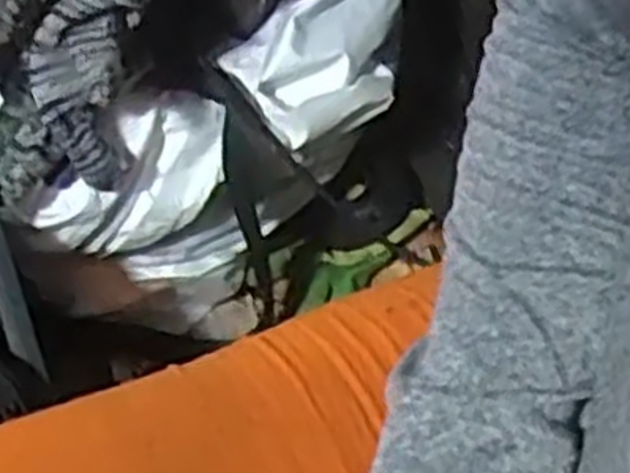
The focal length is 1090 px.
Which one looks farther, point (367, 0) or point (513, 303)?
point (367, 0)

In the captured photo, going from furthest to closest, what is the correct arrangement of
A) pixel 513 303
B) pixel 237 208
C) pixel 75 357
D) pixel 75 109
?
1. pixel 75 357
2. pixel 237 208
3. pixel 75 109
4. pixel 513 303

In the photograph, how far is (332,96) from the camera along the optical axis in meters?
0.756

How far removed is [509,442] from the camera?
0.363 m

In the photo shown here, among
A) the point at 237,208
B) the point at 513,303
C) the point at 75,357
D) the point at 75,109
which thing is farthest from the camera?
the point at 75,357

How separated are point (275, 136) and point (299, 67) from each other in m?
0.051

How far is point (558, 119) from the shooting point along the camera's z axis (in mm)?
379

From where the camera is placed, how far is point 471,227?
0.389 m

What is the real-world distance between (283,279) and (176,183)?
187 mm

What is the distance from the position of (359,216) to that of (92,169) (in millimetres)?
276

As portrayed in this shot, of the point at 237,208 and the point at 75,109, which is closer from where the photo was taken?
the point at 75,109

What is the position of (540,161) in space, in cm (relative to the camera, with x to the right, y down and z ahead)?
(7.6, -2.5, 37.9)

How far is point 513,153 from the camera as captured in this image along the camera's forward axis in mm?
383

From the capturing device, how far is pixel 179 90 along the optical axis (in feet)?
2.327

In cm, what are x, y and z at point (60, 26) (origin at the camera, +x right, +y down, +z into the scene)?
(-14.2, -11.7, 60.3)

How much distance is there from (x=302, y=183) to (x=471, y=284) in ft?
1.426

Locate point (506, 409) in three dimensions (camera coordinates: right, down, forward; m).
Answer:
(0.063, 0.057, 0.361)

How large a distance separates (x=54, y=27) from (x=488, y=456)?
0.369m

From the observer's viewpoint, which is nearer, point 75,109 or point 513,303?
point 513,303

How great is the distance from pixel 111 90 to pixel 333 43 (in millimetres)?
207

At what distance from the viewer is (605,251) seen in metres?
0.378

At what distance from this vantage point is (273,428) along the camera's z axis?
42.8 cm

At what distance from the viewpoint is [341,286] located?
88.9 cm
